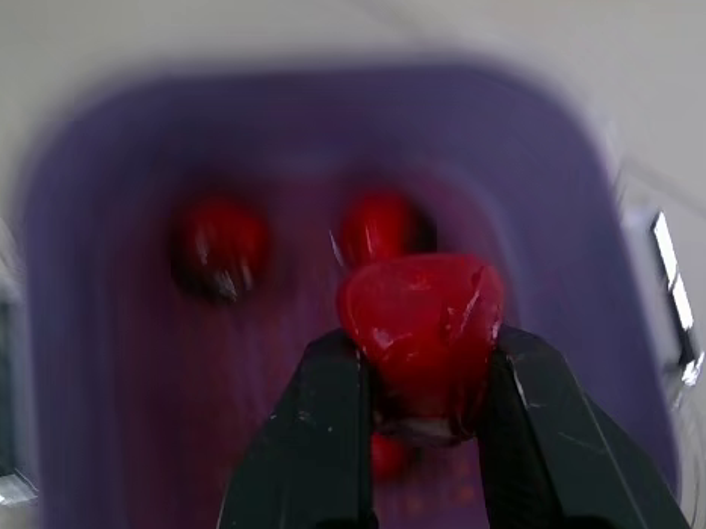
Edge to edge, the cherry spans 1.9 centimetres.
